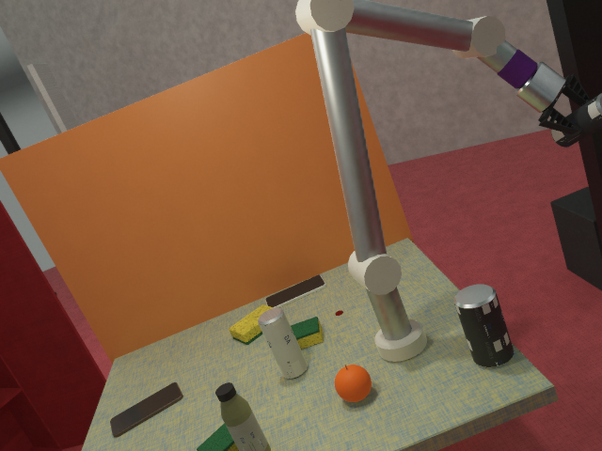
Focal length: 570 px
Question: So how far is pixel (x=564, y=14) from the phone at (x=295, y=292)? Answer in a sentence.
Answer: The estimated distance from the phone at (x=295, y=292) to pixel (x=564, y=14) is 3.4 ft.

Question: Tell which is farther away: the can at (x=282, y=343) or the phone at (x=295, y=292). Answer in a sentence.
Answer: Checking the can at (x=282, y=343) against the phone at (x=295, y=292), the farther from the camera turns out to be the phone.

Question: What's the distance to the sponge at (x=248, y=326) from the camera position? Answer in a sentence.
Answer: In camera coordinates, the sponge at (x=248, y=326) has a depth of 4.3 ft.

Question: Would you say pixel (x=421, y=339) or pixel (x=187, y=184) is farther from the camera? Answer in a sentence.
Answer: In this photo, of pixel (x=421, y=339) and pixel (x=187, y=184), the more distant one is pixel (x=187, y=184).

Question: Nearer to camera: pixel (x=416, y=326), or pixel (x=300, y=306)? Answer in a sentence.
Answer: Weighing pixel (x=416, y=326) against pixel (x=300, y=306) for camera distance, the nearer is pixel (x=416, y=326).

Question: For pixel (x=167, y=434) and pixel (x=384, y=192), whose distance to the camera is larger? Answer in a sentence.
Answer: Of pixel (x=167, y=434) and pixel (x=384, y=192), the more distant from the viewpoint is pixel (x=384, y=192).

